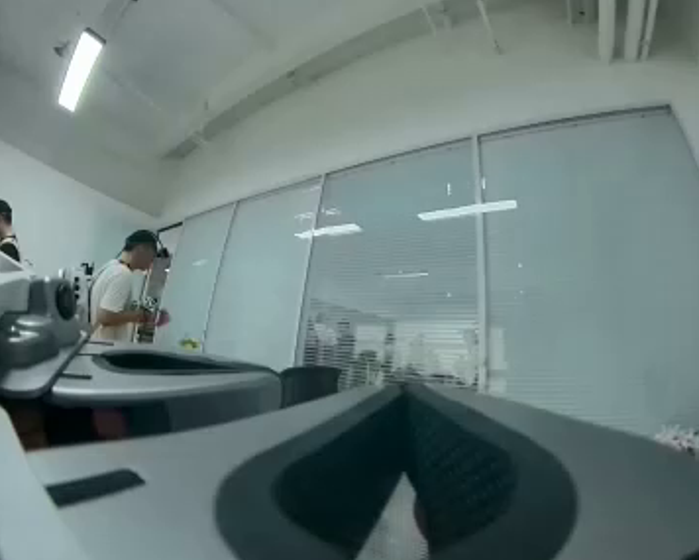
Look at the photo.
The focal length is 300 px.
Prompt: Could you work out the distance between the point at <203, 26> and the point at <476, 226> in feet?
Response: about 8.9 feet

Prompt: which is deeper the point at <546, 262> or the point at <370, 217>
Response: the point at <370, 217>

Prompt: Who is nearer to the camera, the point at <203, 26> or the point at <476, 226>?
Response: the point at <476, 226>

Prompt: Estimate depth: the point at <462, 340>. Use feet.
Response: about 4.0 feet

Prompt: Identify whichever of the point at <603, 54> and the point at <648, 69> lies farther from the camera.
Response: the point at <603, 54>

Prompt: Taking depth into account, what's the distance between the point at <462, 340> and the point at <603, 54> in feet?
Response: about 5.8 feet

